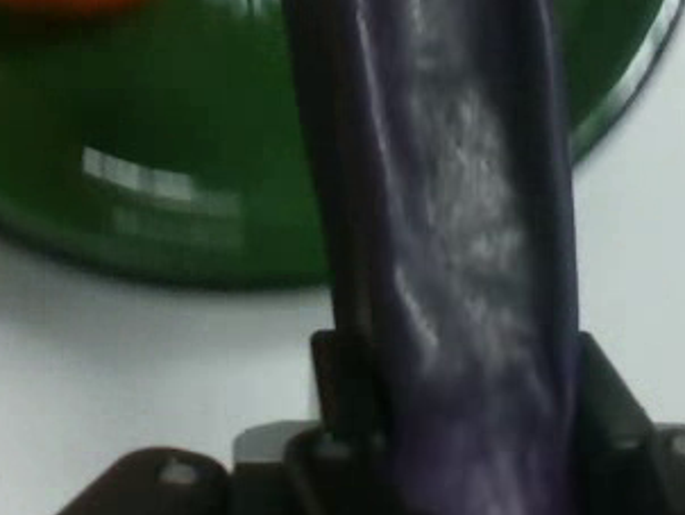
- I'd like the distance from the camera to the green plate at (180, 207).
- 33.0 centimeters.
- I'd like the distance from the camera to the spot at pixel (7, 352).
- 32.7 centimeters.
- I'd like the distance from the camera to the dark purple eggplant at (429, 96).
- 16.1 centimeters.
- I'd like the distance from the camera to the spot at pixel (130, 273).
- 31.4 centimeters.
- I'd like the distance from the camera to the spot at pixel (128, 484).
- 13.0 centimeters.
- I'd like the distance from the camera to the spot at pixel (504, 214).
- 16.3 centimeters.
